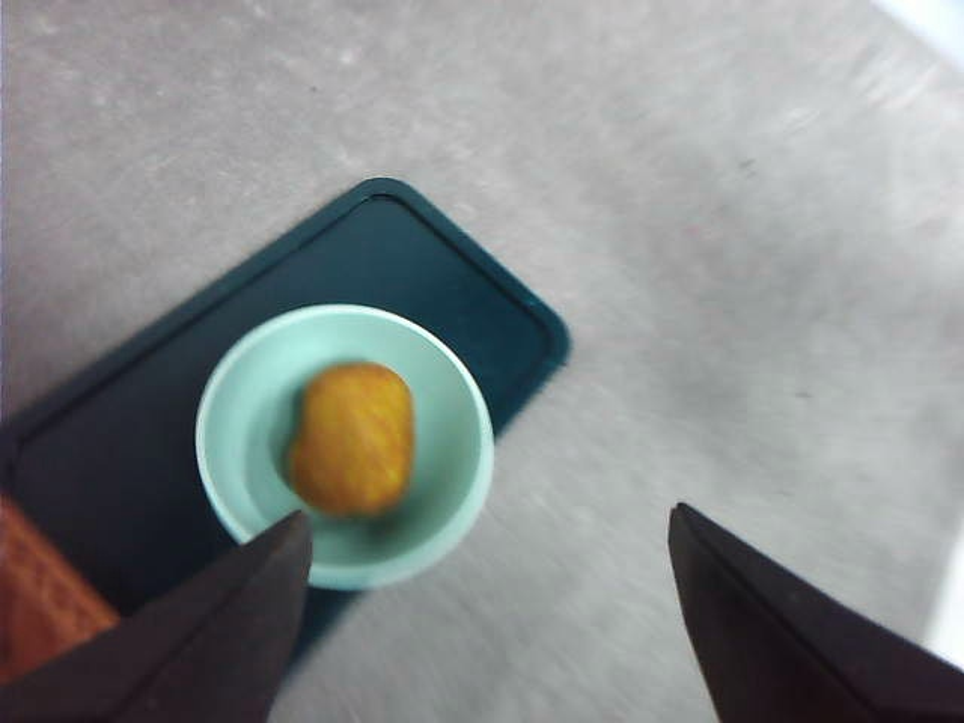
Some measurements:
The camera is separated from the yellowish fruit at pixel (350, 436) by 302 millimeters.
From the image, the width of the yellowish fruit at pixel (350, 436) is estimated at 55 millimeters.
The distance from the camera to the plate at pixel (448, 505) comes out to 304 millimeters.
Measured in 3D, the distance from the yellowish fruit at pixel (350, 436) to the teal bowl at pixel (241, 395) is 52 millimeters.
